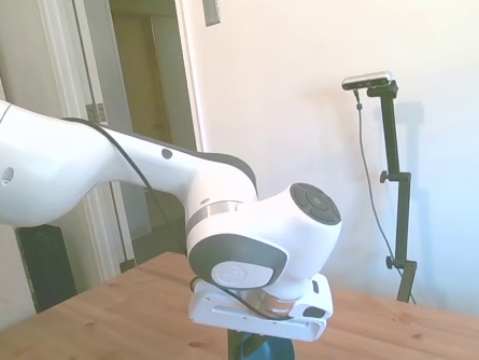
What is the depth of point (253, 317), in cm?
60.2
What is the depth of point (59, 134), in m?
0.397
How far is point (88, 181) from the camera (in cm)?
42.5
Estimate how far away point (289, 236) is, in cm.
46.8
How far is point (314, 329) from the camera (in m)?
0.615
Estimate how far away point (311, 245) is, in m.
0.474
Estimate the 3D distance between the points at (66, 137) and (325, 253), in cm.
30.4
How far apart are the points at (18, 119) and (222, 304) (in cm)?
34.9
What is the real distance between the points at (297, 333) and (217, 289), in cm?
14.5
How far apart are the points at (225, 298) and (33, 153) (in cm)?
31.4
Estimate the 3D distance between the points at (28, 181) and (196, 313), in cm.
31.4
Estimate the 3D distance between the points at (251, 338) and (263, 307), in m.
0.137
